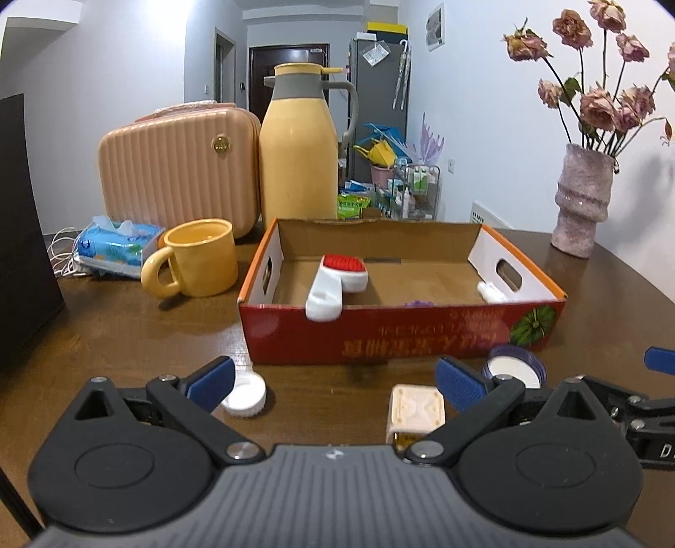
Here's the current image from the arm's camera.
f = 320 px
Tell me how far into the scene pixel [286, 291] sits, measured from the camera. about 40.4 cm
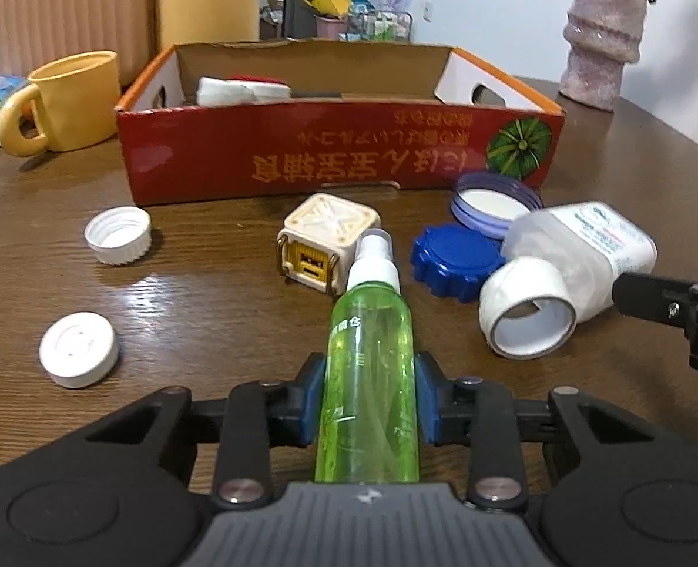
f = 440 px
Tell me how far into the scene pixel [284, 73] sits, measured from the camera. about 44.5 cm
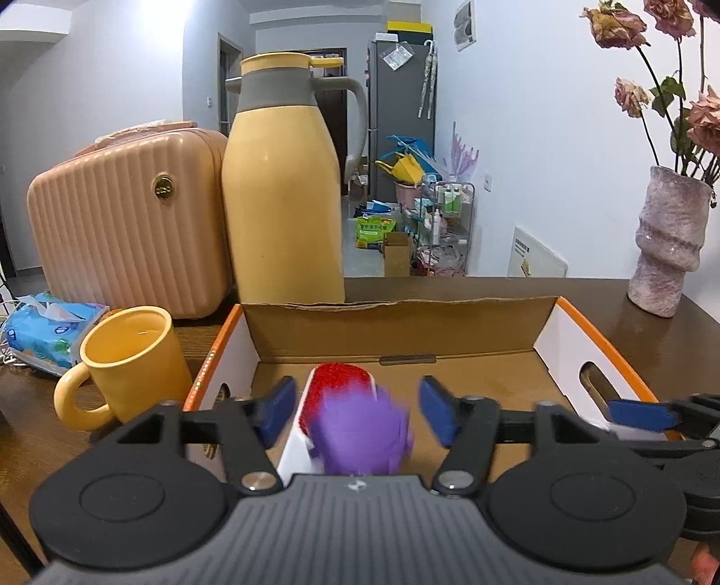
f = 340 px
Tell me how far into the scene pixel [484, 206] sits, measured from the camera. about 171.9 cm
